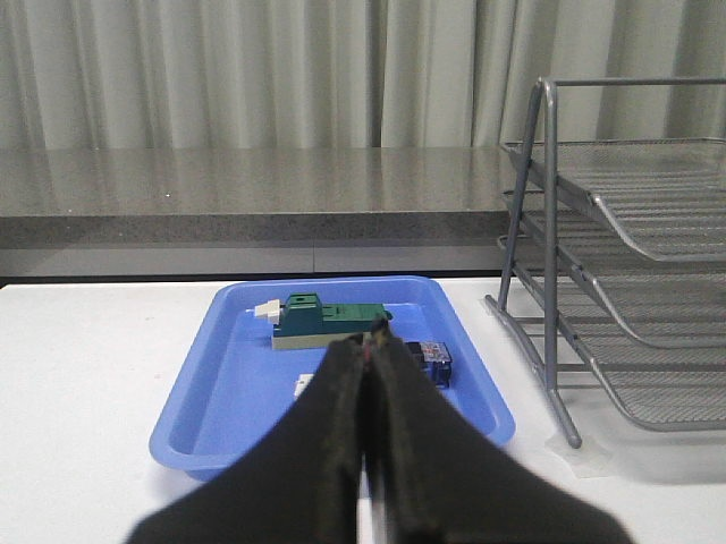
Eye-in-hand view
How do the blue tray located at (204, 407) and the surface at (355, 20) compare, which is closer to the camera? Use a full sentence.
In the comparison between the blue tray located at (204, 407) and the surface at (355, 20), the closer to the camera is the blue tray located at (204, 407).
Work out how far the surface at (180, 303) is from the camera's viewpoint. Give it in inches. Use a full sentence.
In this image, the depth of the surface at (180, 303) is roughly 26.9 in.
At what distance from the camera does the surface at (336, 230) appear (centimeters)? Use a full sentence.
The camera is separated from the surface at (336, 230) by 73.7 cm.
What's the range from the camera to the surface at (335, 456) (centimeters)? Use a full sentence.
The range from the camera to the surface at (335, 456) is 7.5 cm.
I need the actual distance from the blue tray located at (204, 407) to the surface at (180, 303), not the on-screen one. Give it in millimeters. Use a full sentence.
The real-world distance between the blue tray located at (204, 407) and the surface at (180, 303) is approximately 249 mm.
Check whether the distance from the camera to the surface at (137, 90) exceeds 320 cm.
Nope.
